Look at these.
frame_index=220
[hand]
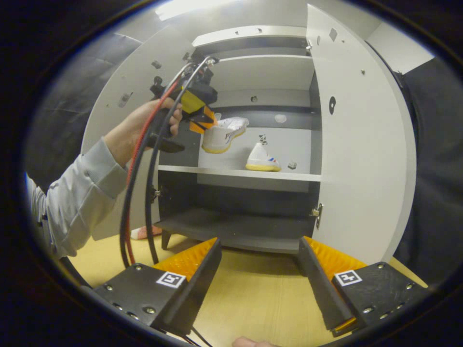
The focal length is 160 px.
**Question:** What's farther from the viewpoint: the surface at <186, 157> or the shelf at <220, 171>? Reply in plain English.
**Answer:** Given the surface at <186, 157> and the shelf at <220, 171>, the farther one from the lens is the surface at <186, 157>.

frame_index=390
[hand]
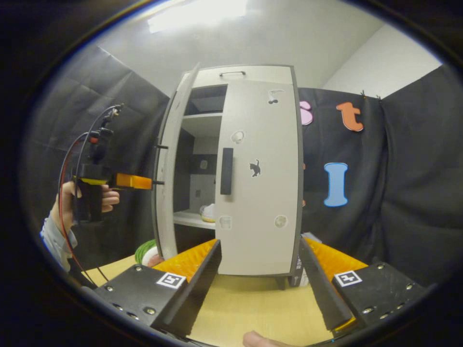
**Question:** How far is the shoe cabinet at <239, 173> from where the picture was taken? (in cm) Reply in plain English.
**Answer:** Seen from the camera, the shoe cabinet at <239, 173> lies at a depth of 49.8 cm.

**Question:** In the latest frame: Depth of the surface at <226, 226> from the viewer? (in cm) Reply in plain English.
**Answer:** The z-distance from the camera to the surface at <226, 226> is 47.9 cm.

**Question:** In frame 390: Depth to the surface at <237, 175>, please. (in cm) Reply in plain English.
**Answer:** The surface at <237, 175> appears at a camera distance of 49.9 cm.

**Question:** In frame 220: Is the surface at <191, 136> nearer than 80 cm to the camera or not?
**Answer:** yes

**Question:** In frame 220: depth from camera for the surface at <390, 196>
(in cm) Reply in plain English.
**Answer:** The surface at <390, 196> has a depth from the camera of 7.7 cm.

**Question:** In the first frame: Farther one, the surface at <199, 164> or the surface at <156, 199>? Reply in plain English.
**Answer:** Depth comparison of the surface at <199, 164> and the surface at <156, 199>: the farther is the surface at <199, 164>.

